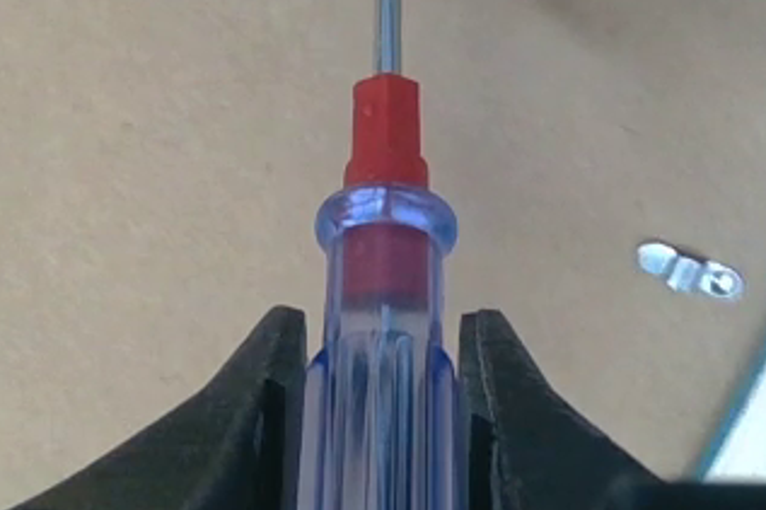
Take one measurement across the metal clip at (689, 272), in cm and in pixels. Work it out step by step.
True size ≈ 2.4 cm
Edges: (637, 254), (742, 292)
Apparent size = √((742 − 637)² + (292 − 254)²) = 112 px
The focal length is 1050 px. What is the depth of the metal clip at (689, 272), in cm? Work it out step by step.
Depth = focal length × true size / apparent size = 1050 × 2.4 / 112 = 22.5 cm
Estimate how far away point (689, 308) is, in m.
0.234
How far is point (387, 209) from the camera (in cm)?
14.4
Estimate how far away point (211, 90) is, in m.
0.240
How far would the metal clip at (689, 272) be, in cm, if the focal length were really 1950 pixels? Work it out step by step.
Depth = focal length × true size / apparent size = 1950 × 2.4 / 112 = 41.8 cm
